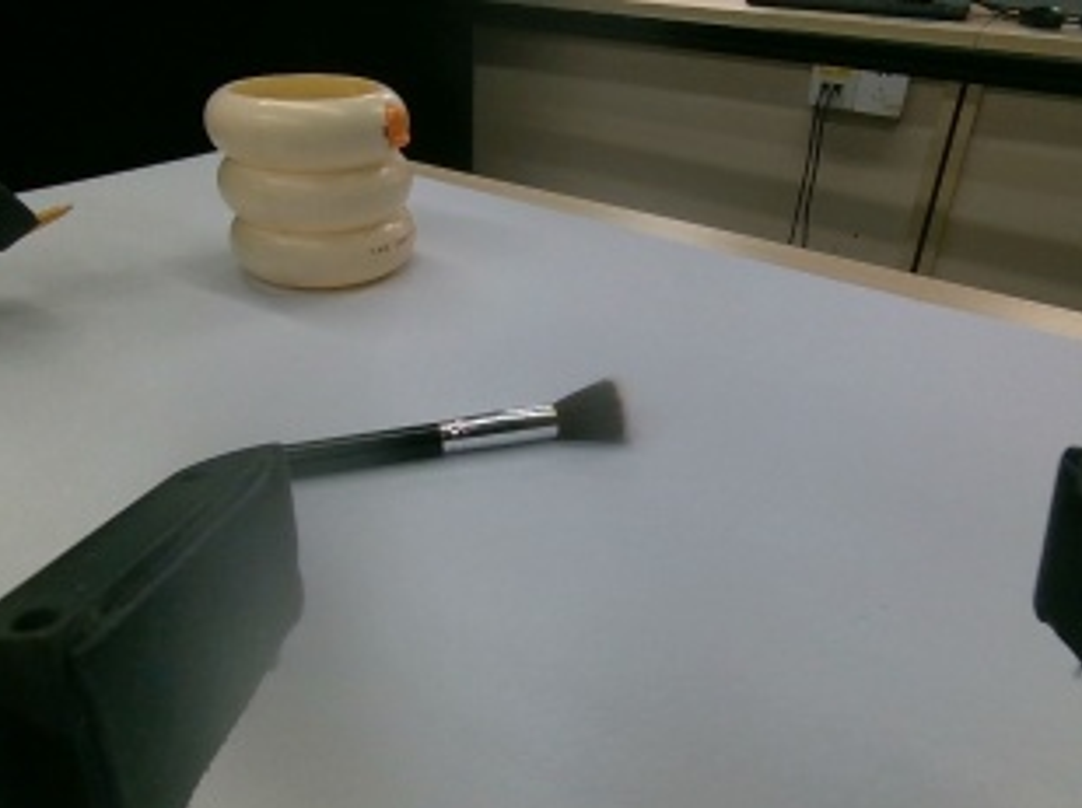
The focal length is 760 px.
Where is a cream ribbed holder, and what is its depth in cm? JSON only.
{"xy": [306, 131], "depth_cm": 36.9}
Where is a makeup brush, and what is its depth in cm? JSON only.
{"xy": [586, 414], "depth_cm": 30.3}
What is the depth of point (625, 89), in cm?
160.7
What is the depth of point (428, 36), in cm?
138.4
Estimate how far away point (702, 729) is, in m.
0.20
